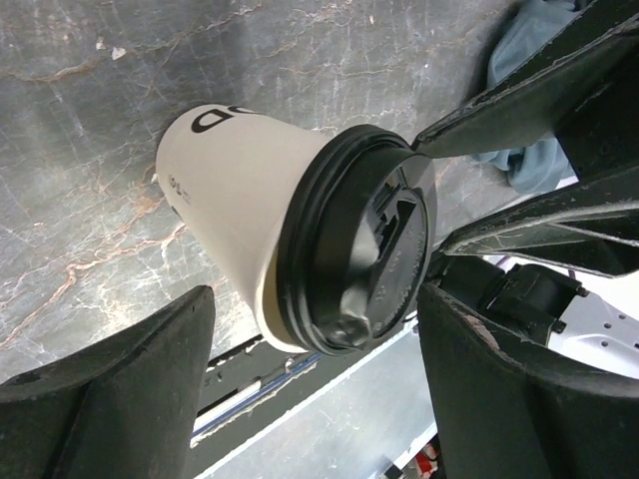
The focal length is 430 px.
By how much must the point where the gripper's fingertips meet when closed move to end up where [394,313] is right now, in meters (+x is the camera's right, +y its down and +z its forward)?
(0.033, 0.011, 0.026)

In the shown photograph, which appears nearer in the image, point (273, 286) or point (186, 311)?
point (186, 311)

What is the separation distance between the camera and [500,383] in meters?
0.079

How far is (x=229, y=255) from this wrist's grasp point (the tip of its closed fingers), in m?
0.035

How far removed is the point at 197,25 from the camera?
0.200 m

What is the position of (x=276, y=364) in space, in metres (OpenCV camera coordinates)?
(-0.038, 0.109, 0.375)

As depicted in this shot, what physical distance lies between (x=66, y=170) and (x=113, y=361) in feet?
0.450

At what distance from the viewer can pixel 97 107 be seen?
18.6 centimetres

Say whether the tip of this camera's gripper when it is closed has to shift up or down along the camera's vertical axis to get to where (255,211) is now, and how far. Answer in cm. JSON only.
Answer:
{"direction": "up", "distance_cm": 2.9}

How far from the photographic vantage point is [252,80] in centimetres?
23.4

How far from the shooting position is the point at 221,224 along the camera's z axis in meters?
0.163

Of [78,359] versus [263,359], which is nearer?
[78,359]

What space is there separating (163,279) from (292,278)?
141mm

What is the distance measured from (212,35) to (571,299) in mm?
413

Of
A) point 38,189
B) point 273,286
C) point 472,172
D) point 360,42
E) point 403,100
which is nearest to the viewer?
point 273,286

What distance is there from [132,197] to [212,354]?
14.3 centimetres

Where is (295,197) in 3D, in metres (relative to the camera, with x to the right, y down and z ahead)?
(-0.008, -0.014, 0.143)

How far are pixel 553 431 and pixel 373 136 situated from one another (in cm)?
11.6

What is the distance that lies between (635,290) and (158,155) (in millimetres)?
751

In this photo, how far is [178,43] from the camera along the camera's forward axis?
0.198 m

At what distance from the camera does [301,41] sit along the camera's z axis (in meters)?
0.245

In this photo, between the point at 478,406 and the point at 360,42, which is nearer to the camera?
the point at 478,406

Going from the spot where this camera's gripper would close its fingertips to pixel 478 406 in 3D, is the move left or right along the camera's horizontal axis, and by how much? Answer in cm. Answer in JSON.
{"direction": "right", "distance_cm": 3.5}

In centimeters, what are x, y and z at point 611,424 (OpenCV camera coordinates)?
(3.4, 2.1, 4.9)

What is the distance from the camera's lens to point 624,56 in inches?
6.09

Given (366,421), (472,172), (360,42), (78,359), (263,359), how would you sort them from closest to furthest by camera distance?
1. (78,359)
2. (360,42)
3. (263,359)
4. (472,172)
5. (366,421)

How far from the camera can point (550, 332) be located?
1.377 ft
